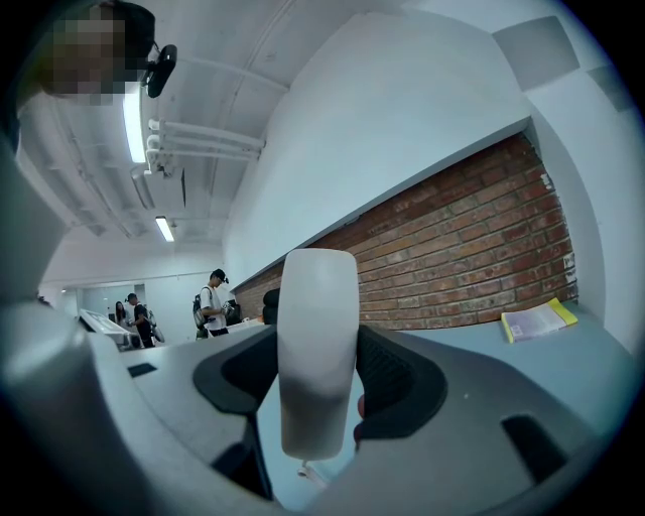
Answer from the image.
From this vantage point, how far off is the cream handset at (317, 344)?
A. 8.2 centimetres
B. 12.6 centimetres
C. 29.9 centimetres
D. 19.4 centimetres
A.
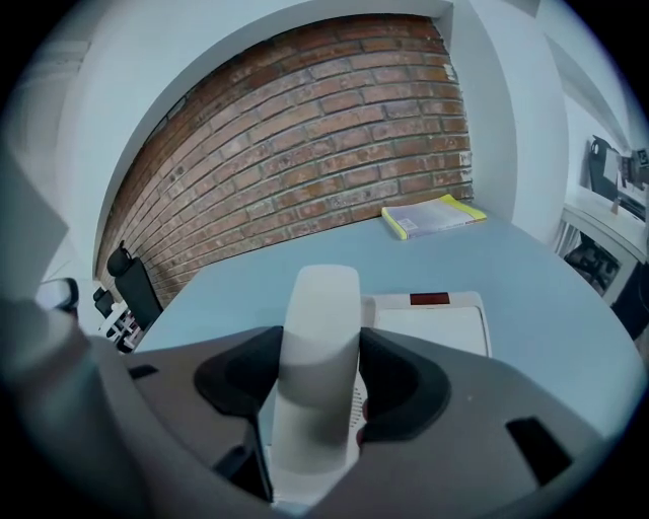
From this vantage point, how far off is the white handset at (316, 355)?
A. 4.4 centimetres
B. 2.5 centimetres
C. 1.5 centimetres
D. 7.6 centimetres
D.
